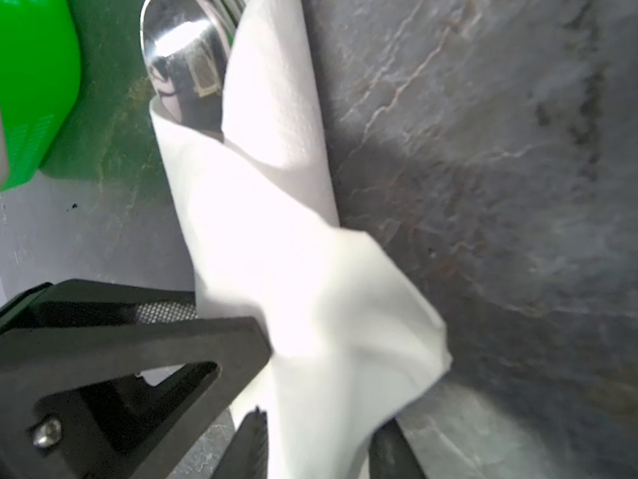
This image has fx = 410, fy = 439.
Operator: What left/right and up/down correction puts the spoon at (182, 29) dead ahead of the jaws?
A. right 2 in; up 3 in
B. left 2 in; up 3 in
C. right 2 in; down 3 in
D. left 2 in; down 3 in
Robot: B
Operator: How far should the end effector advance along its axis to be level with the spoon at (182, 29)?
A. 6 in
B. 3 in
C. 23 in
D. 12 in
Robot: B
